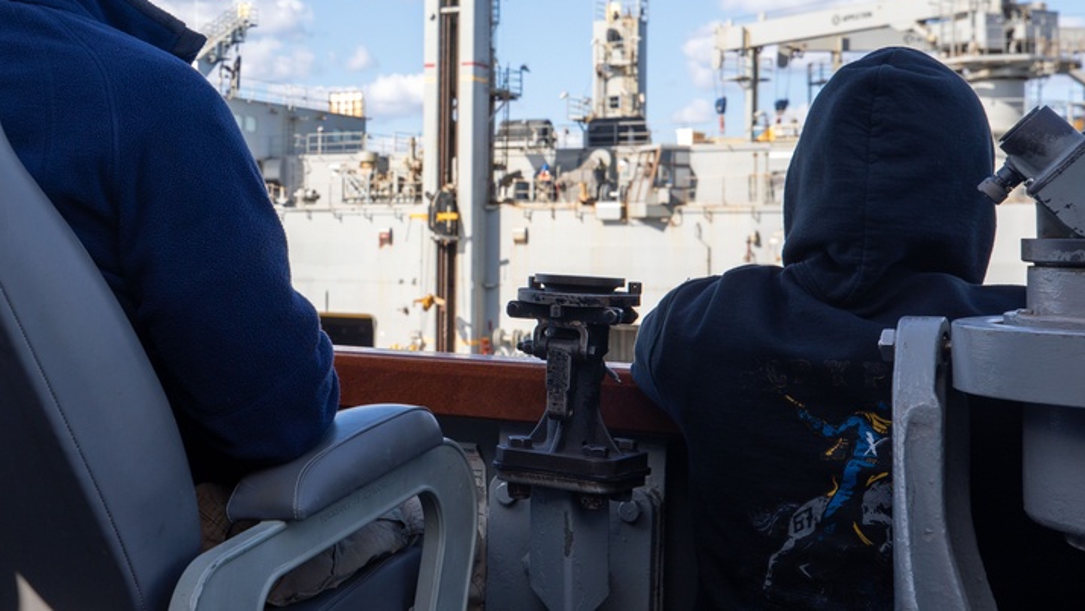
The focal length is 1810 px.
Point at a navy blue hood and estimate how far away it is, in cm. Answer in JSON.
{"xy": [889, 181], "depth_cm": 228.5}
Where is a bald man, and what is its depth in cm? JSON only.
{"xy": [131, 123], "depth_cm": 189.9}
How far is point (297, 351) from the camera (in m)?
1.952
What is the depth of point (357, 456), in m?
1.977
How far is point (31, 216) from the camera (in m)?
1.785
